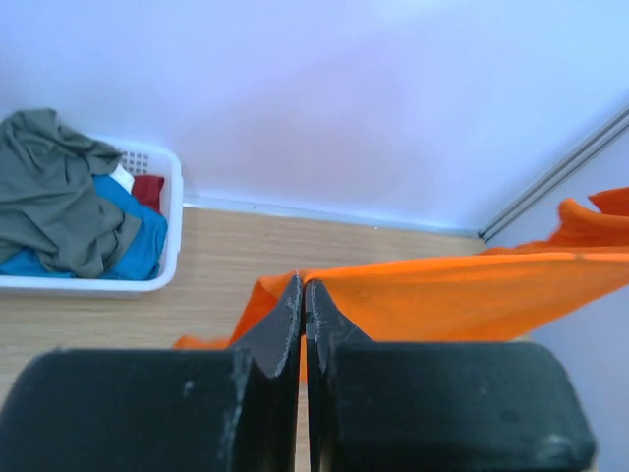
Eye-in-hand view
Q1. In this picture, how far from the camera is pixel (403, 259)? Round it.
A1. Roughly 0.85m.

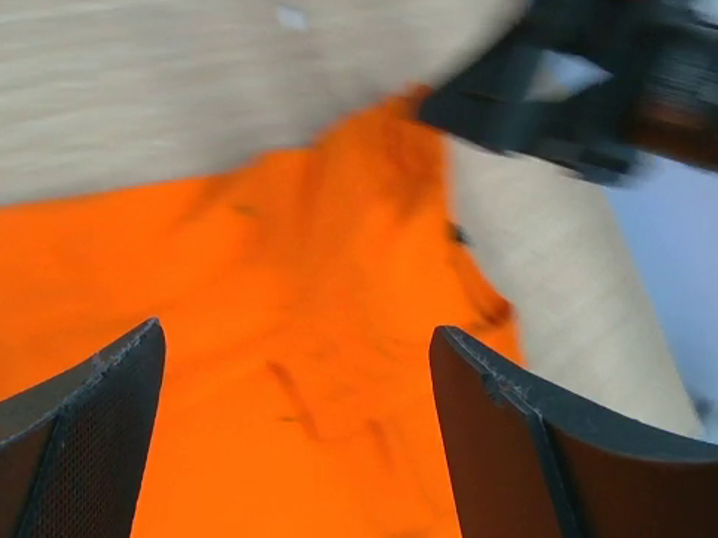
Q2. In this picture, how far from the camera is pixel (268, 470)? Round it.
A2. Roughly 0.34m.

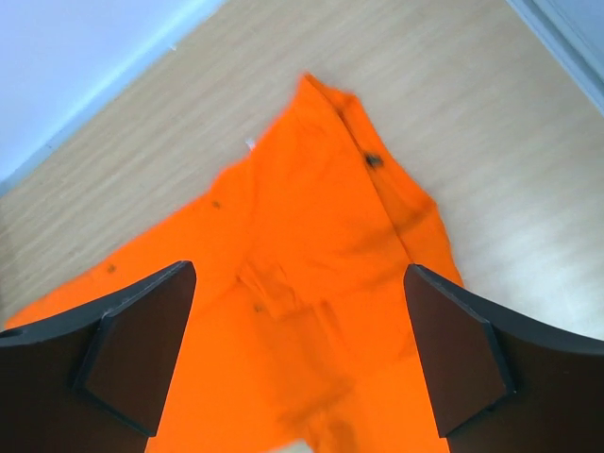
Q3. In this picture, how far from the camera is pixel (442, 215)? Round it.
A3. Roughly 0.36m.

